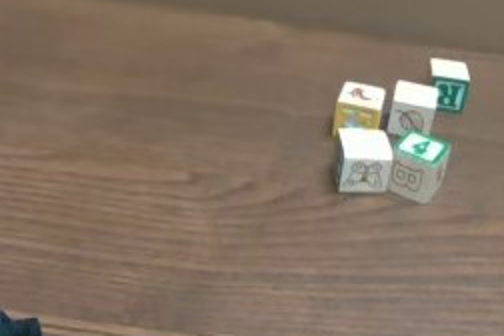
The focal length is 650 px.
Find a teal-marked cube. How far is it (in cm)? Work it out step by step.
Location: (449, 71)
Opposite edges: (450, 61), (450, 111)
Size in pixels = 111 - 61 = 50 px
True size ~ 3.9 cm
Distance from the camera = focal length * true size / size in pixels = 650 * 3.9 / 50 = 50.7 cm
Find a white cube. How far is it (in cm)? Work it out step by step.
Location: (365, 155)
Opposite edges: (365, 131), (365, 193)
Size in pixels = 193 - 131 = 62 px
True size ~ 3.8 cm
Distance from the camera = focal length * true size / size in pixels = 650 * 3.8 / 62 = 39.8 cm
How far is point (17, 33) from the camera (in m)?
0.530
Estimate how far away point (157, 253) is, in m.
0.337
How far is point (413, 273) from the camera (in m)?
0.350
